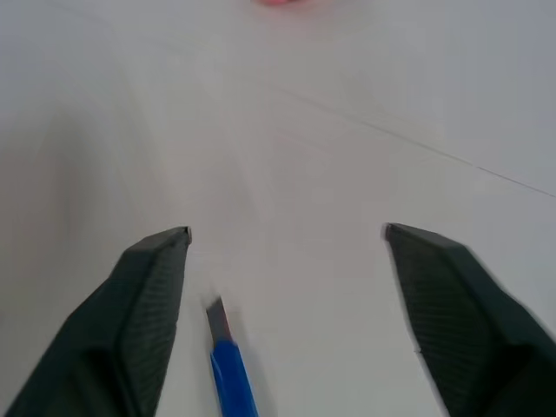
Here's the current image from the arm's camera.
closer to viewer the spot at (x=158, y=387) vs the blue cutter at (x=227, y=369): The spot at (x=158, y=387)
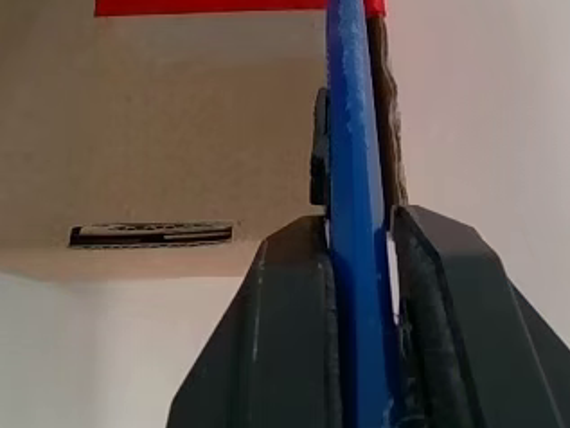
closer to viewer the spot at (x=396, y=328) vs the spot at (x=97, y=229): The spot at (x=396, y=328)
